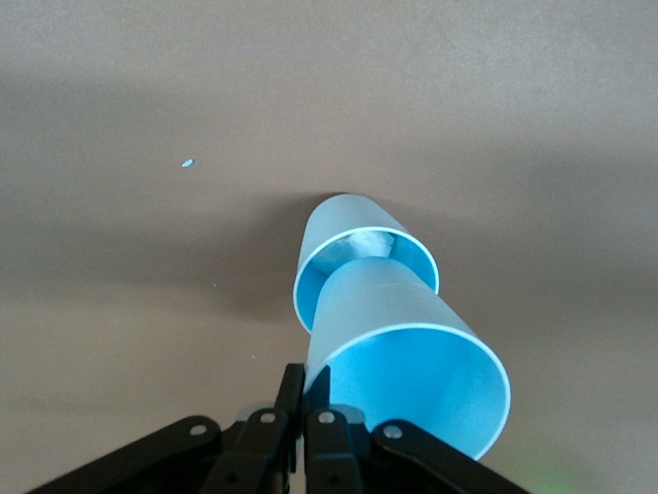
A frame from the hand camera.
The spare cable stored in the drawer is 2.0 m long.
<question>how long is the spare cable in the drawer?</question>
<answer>The spare cable is 2.0 m long.</answer>
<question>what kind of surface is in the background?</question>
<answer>plain grey-beige surface</answer>
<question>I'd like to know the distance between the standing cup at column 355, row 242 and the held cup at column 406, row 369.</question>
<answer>9.2cm</answer>
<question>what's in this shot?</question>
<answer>A black gripper is at a light blue cup whose base overlaps the opening of a second light blue cup.</answer>
